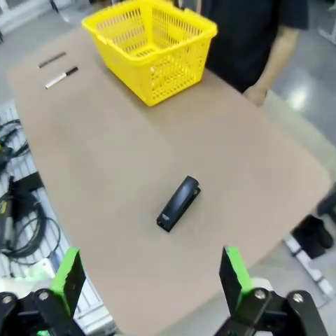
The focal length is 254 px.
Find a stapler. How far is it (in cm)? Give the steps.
Position in the image: (178, 203)
Edges: (161, 226), (196, 179)
Apparent span = √((196 - 161)² + (226 - 179)²) = 59 px
Physical span ≈ 11.8 cm
Depth = focal length × physical span / apparent span = 254 × 11.8 / 59 = 50.8 cm
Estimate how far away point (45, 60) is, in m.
0.93
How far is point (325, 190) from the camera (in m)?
0.51
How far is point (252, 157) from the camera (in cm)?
57.6
